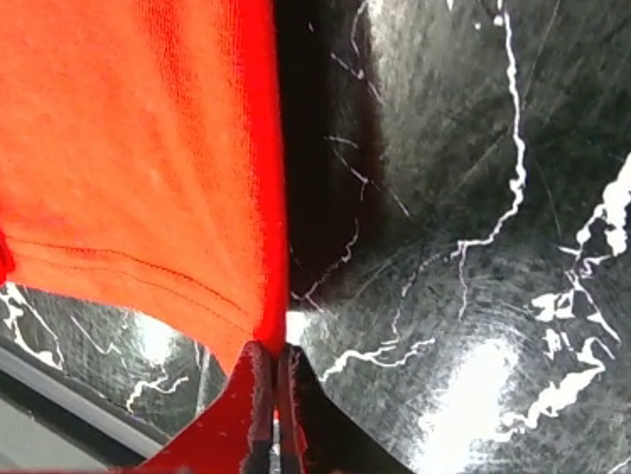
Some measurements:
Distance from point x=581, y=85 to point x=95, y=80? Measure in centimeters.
10.4 cm.
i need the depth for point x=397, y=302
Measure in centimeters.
15.3 cm.
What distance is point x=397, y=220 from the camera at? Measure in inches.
5.6 in.
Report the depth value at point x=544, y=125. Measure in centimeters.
11.9 cm.
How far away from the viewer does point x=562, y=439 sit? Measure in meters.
0.151 m.
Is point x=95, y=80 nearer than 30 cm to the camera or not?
Yes.
